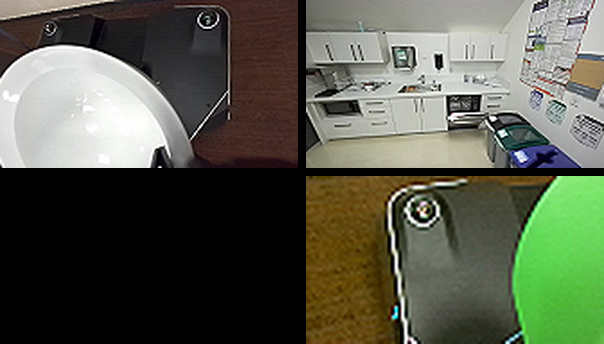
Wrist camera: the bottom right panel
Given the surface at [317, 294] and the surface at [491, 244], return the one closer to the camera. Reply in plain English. The surface at [491, 244], it seems.
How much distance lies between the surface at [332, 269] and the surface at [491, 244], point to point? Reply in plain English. Roughly 452 mm.
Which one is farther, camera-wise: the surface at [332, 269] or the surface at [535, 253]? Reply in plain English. The surface at [332, 269] lies farther out.
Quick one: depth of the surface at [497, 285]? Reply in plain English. 459 mm, roughly.
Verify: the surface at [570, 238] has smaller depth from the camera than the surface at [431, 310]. yes
